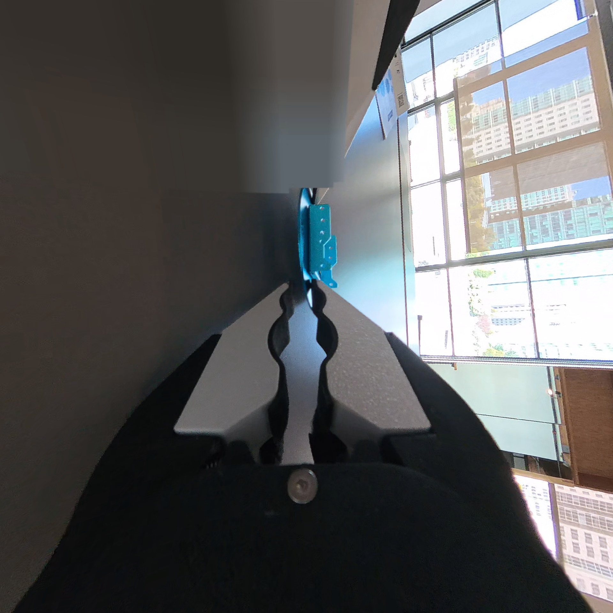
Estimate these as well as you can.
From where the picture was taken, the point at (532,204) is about 300 centimetres away.
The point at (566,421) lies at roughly 220 centimetres from the camera.
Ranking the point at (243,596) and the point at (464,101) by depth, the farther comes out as the point at (464,101).
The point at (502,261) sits 308 centimetres from the camera.
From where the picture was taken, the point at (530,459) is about 250 centimetres away.
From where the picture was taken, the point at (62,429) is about 7 centimetres away.
